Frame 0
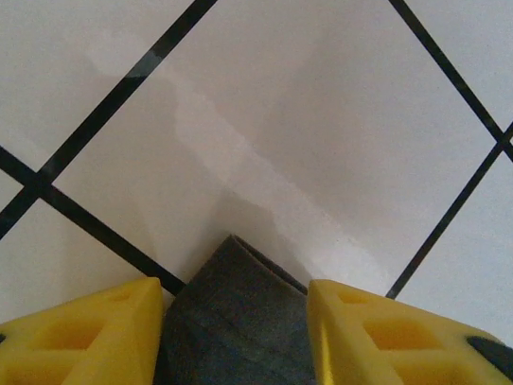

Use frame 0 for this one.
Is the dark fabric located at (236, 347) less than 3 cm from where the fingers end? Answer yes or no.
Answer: Yes
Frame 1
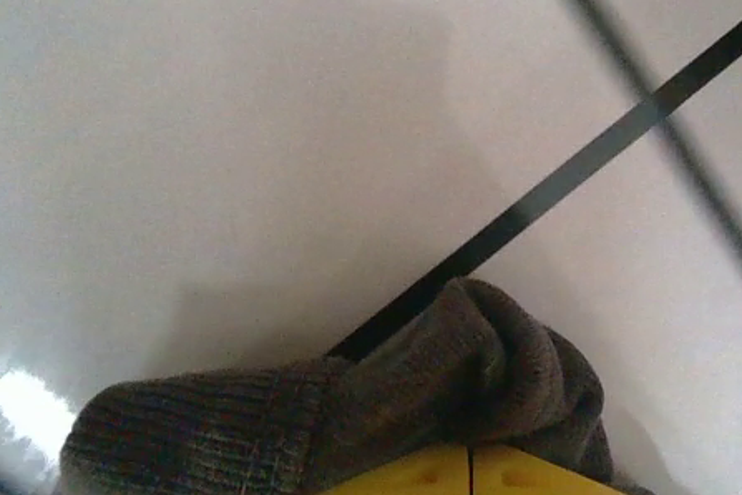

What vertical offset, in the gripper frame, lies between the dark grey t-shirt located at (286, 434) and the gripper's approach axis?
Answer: Up: 1.9 cm
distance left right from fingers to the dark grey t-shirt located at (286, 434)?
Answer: Left: 2.1 cm
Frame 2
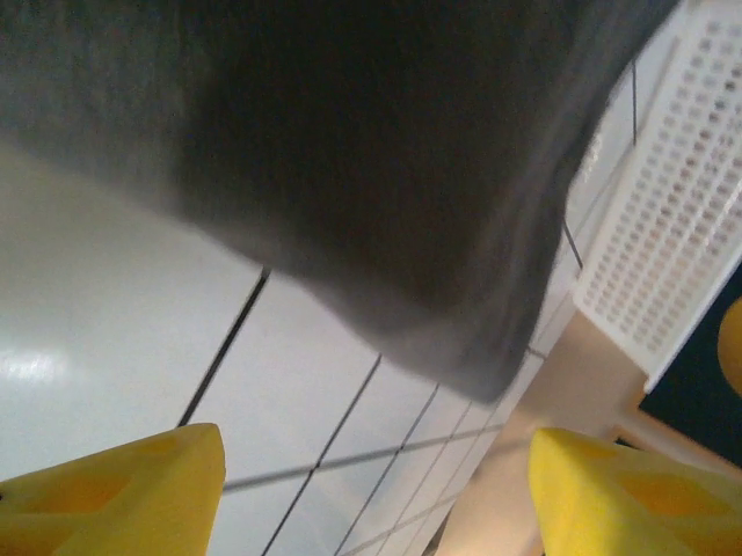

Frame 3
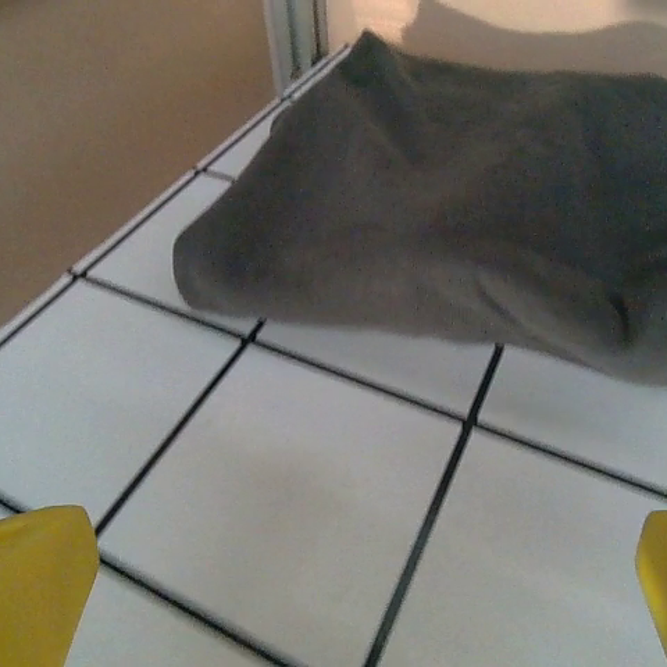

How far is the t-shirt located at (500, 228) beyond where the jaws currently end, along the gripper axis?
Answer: About 13.9 cm
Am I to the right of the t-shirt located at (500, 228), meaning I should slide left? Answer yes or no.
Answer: No
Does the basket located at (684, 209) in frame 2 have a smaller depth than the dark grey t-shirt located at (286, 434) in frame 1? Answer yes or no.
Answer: No
